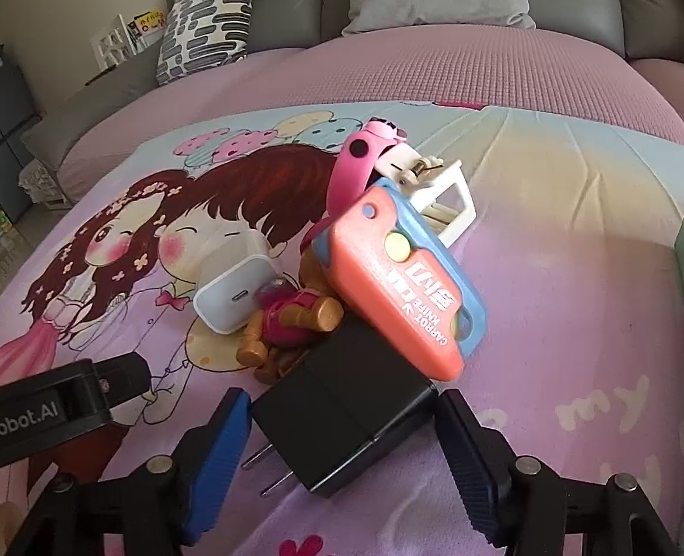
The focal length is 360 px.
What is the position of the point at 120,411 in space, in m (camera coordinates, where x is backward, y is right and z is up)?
(-0.151, -0.114, -0.067)

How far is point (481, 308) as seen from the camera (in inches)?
4.95

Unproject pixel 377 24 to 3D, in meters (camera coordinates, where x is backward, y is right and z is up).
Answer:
(-0.608, 0.074, 0.528)

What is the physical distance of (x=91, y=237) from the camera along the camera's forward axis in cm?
28.0

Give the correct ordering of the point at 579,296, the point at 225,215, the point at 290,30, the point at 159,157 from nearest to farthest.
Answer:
the point at 579,296 < the point at 225,215 < the point at 159,157 < the point at 290,30

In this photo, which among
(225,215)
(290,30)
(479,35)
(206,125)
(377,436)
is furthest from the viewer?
(290,30)

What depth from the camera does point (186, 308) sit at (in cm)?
19.1

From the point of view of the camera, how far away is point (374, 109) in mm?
308

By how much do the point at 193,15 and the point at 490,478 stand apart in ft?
3.881

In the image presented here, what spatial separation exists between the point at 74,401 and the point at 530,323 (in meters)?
0.162

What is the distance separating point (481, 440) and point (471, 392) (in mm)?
44

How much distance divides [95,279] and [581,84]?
0.525 meters

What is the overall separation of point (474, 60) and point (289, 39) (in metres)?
0.707

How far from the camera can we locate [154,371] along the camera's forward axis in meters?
0.165

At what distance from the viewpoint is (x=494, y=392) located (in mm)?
119

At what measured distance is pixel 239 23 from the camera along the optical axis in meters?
0.802

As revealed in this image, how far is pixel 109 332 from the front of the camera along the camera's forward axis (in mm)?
193

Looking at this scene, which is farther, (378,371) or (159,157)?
(159,157)

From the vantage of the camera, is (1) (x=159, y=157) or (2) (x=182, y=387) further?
(1) (x=159, y=157)

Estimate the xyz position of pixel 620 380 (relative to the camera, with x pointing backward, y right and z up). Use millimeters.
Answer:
(-104, 108, -37)

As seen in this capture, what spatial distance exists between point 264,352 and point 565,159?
21.7cm

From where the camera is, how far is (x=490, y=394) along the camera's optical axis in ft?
0.392

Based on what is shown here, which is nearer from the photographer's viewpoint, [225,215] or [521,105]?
[225,215]
